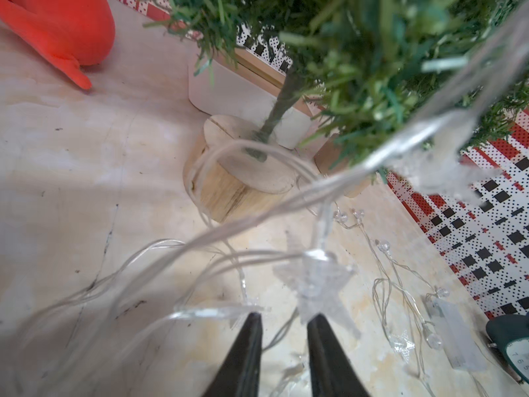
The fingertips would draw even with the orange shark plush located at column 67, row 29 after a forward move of 6.0 in.
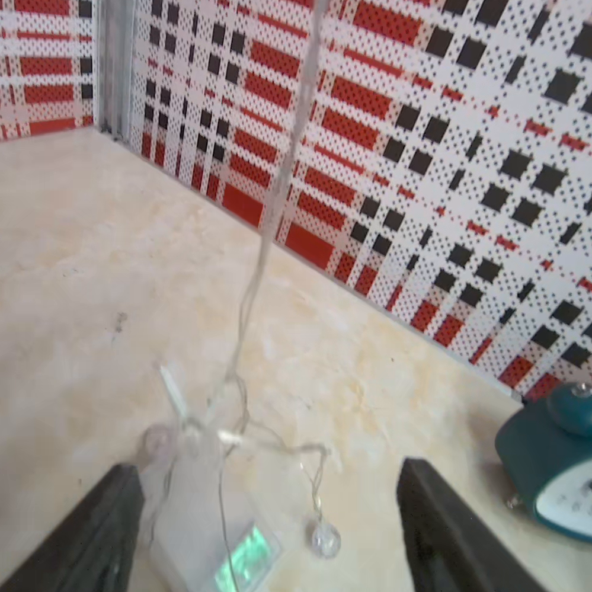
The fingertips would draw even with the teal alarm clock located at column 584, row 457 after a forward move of 4.2 in.
